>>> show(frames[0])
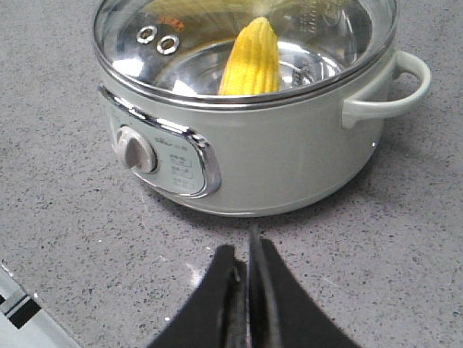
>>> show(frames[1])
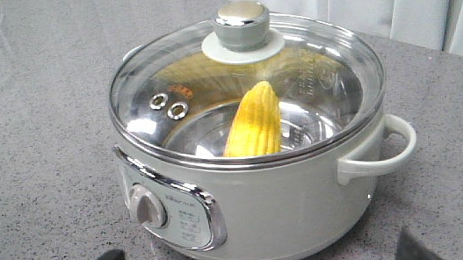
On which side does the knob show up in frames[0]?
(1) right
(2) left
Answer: 2
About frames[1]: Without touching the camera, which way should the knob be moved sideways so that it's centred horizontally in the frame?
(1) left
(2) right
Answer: 2
